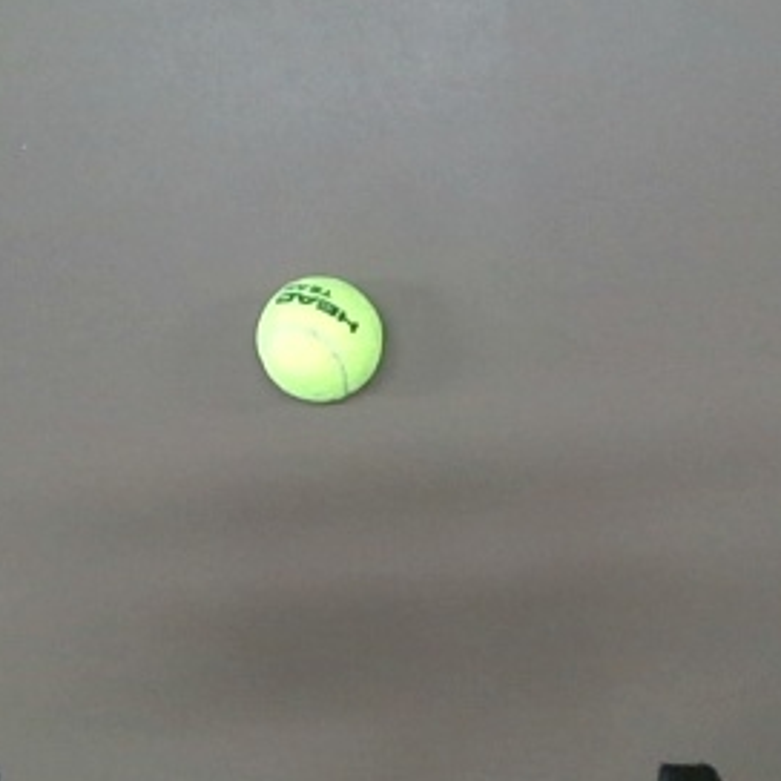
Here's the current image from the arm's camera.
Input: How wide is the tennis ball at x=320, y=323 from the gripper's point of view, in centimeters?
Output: 6 cm
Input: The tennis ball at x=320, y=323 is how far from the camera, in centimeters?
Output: 57 cm
